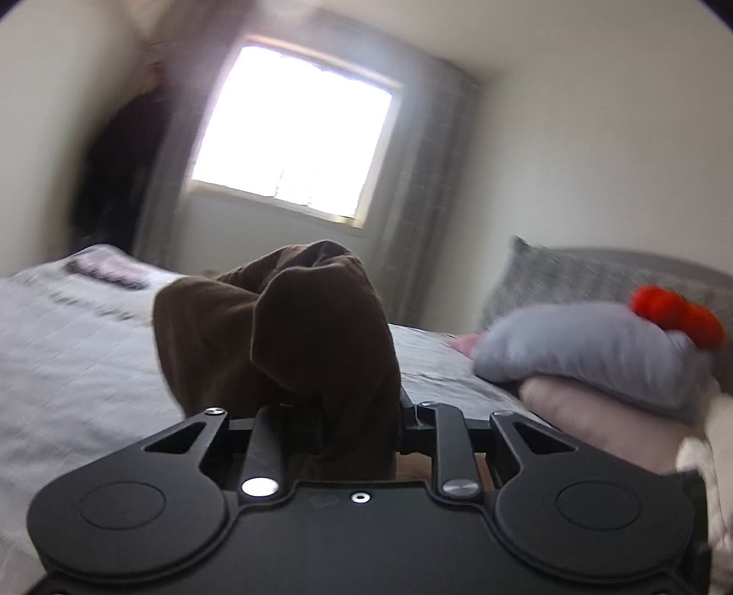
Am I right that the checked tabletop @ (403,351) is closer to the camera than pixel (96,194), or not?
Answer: not in view
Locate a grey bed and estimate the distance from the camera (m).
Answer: (69,357), 0.39 m
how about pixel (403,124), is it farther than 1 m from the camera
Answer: yes
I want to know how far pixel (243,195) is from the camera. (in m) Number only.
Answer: 2.19
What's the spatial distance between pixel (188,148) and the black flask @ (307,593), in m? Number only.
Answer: no black flask visible
